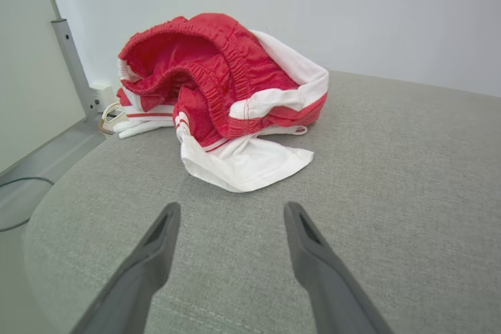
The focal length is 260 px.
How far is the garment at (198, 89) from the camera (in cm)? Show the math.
Physical size ≈ 17.5 cm
Edges: (120, 53), (292, 133)
Size in pixels = √((292 - 120)² + (133 - 53)²) = 190 px
Depth = focal length · physical size / size in pixels = 260 · 17.5 / 190 = 23.9 cm
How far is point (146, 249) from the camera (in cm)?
8.2
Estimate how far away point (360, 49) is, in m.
0.555
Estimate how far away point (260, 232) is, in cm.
19.5
